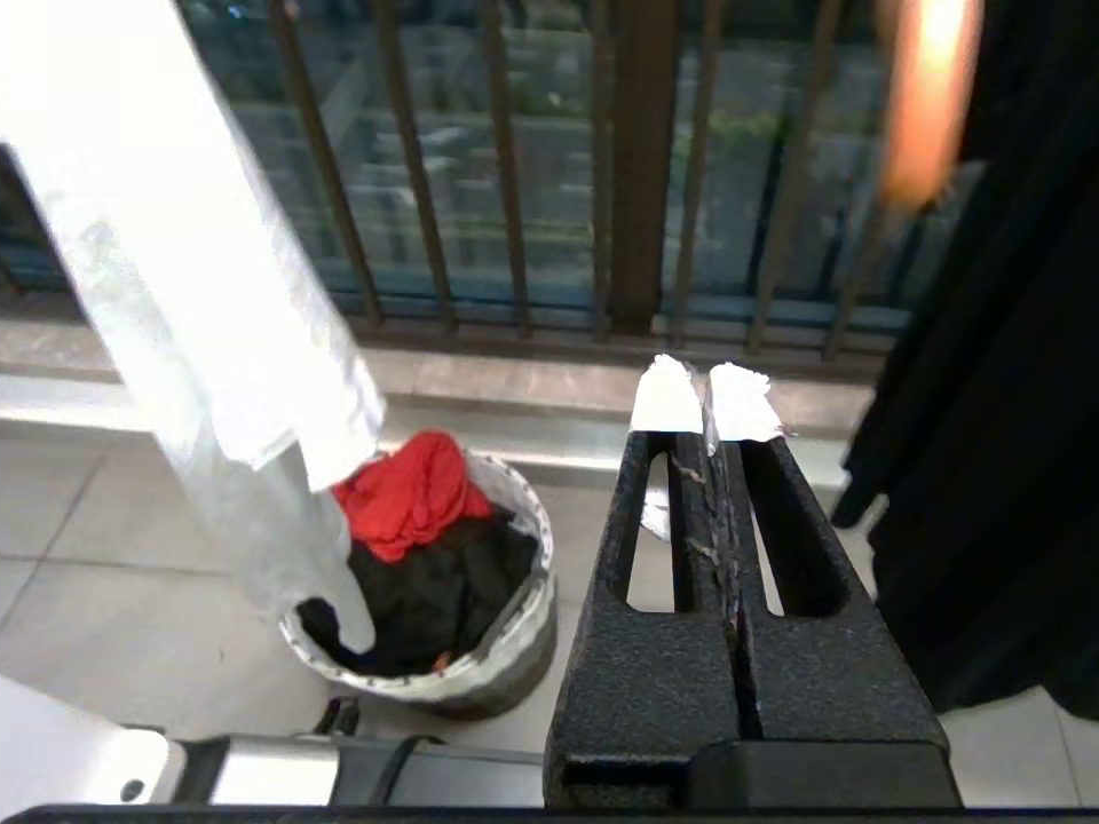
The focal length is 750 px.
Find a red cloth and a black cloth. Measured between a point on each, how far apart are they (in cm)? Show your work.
Red cloth: pixel (411, 493), depth ≈ 100.8 cm
Black cloth: pixel (436, 596), depth ≈ 98.7 cm
Difference in the image plane ≈ 14.0 cm
Depth difference = 100.8 − 98.7 = 2.1 cm
Total distance = √(difference in the image plane² + depth difference²) = √(14.0² + 2.1²) = 14.2 cm
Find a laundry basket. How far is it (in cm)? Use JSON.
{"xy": [488, 679], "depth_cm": 99.8}
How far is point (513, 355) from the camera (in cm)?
128.5
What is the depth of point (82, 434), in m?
1.579
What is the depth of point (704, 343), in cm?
125.6
